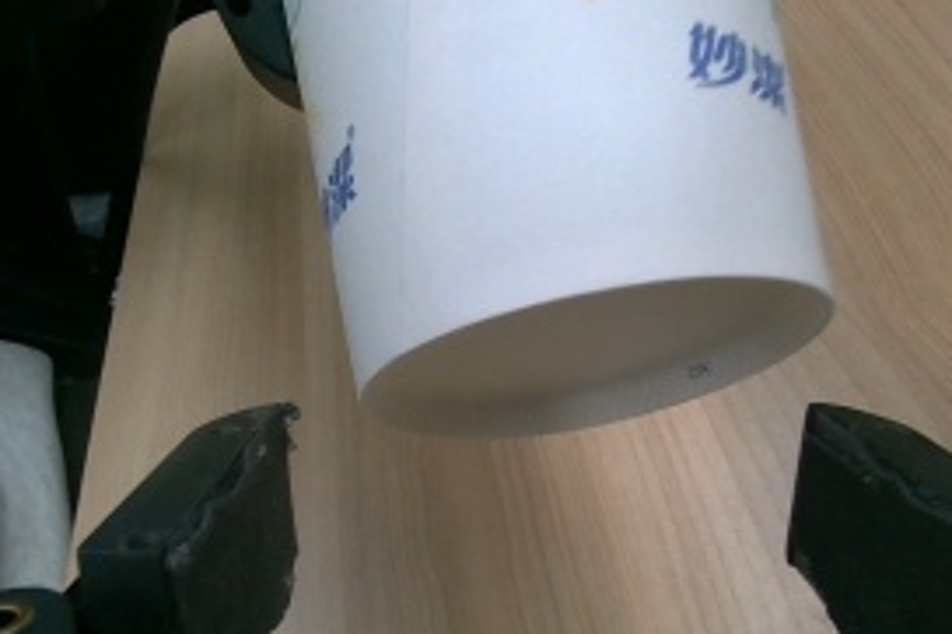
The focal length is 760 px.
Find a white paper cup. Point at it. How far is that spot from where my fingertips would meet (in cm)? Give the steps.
Where the fingertips would meet: pixel (541, 457), depth ≈ 11.2 cm
White paper cup: pixel (568, 197), depth ≈ 7.0 cm
Forward = object depth − fingertip depth = 7.0 − 11.2 = -4.2 cm
Right of the fingertips ≈ -0.1 cm
Down from the fingertips ≈ -2.6 cm
Distance = √(forward² + right² + down²) = √((-4.2)² + (-0.1)² + (-2.6)²) = 4.9 cm
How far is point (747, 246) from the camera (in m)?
0.073
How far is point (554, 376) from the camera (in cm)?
9.5
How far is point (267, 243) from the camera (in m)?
0.310
